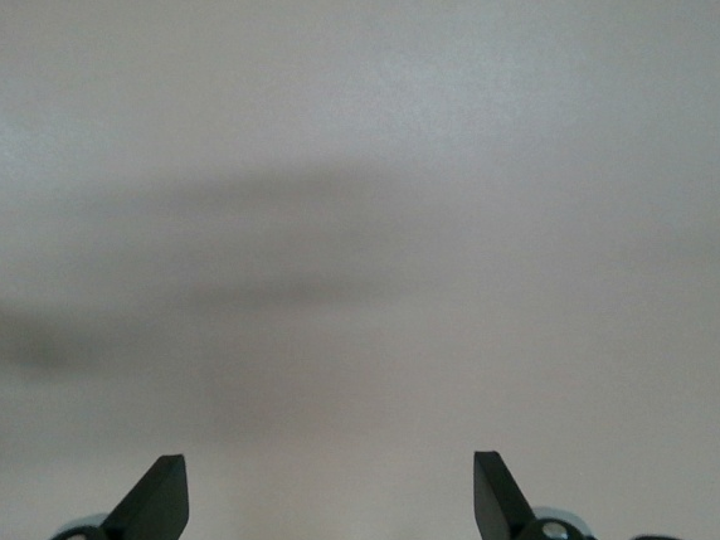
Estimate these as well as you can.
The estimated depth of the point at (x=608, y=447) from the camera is 57 cm.
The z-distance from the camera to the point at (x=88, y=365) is 54 cm.
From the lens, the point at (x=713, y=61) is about 45 cm away.
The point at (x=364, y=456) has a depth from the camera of 57 cm.
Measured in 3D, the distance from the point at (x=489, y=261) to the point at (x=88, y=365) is 46 cm.
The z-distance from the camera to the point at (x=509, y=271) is 51 cm.
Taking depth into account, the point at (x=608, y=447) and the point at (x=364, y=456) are 29 cm apart.
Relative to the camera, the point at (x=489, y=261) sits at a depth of 51 cm.
